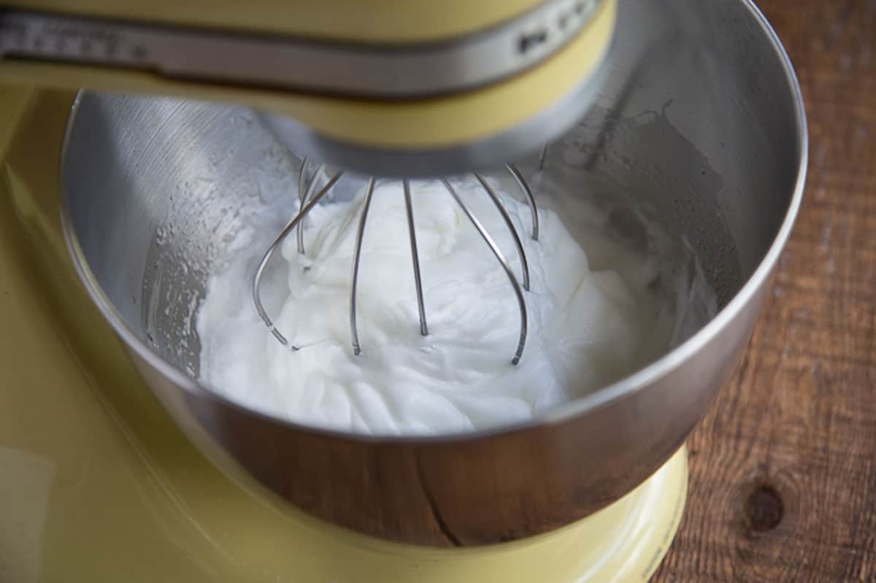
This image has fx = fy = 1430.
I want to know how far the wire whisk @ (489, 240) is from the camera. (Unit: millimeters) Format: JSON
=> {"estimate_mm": 495}
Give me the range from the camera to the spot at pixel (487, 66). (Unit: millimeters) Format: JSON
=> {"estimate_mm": 370}
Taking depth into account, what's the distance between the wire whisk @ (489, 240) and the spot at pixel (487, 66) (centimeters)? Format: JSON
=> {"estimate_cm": 13.2}
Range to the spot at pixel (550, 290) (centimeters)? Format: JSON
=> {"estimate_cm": 56.5}
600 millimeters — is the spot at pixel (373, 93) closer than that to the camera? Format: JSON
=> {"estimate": true}
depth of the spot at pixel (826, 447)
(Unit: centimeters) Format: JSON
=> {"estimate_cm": 58.3}
